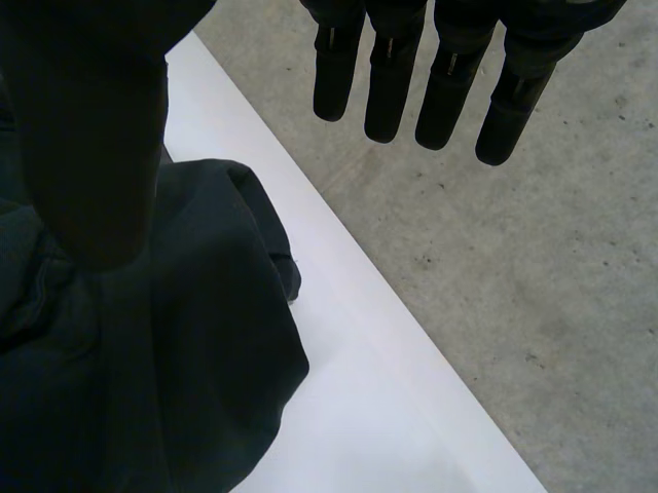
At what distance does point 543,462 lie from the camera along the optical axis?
0.600 meters

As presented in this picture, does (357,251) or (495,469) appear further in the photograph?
(357,251)

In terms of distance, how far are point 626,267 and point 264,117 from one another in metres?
0.634

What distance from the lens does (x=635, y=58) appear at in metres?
0.488

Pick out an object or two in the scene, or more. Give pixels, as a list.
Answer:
- cloth [186,350]

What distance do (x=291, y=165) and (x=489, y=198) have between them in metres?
0.336

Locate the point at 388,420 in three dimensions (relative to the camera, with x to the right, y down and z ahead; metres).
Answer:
(0.069, 0.195, 0.444)

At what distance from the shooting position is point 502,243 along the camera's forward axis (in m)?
0.597

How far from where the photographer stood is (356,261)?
649 mm

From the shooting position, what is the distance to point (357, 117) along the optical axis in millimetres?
690

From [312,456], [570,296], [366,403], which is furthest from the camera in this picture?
[570,296]

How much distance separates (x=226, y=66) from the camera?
2.672 ft

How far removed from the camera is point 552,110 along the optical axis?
0.542 meters

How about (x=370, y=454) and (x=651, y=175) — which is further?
(x=651, y=175)

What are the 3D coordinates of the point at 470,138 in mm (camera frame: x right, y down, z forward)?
(217, -157, 603)

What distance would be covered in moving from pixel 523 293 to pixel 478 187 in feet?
0.554

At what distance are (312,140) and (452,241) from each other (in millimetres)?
309

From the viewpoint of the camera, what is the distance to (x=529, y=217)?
22.58 inches
